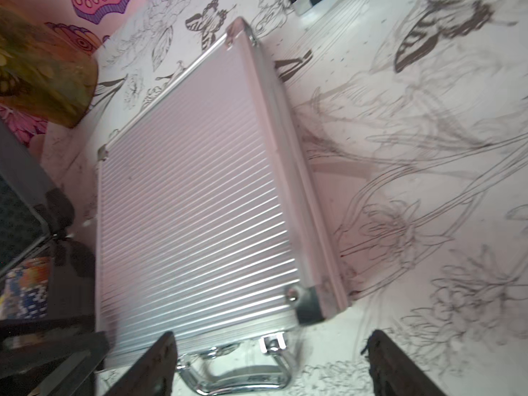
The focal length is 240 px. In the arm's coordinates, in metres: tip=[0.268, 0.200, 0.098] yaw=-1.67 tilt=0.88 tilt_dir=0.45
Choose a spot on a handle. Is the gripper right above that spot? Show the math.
Handle: pixel (243, 376)
Going straight down, the gripper lands at: (303, 332)
Gap right in the image ≈ -0.082 m
Gap up in the image ≈ -0.049 m
Image right, in the arm's axes = (cos(yaw), sin(yaw)) = (cos(-1.67), sin(-1.67)) = (-0.099, -0.995)
Image up, in the arm's axes = (-sin(yaw), cos(yaw)) = (0.995, -0.099)
Move = gap right · image right + gap up · image up = -0.082 · (-0.099, -0.995) + (-0.049) · (0.995, -0.099) = (-0.041, 0.086) m
Target = tip + move = (0.268, 0.200) + (-0.041, 0.086) = (0.227, 0.286) m
Length of the move = √((-0.041)² + 0.086²) = 0.095 m
Lined up (within 0.02 m)? 0.095 ≥ 0.02, so no
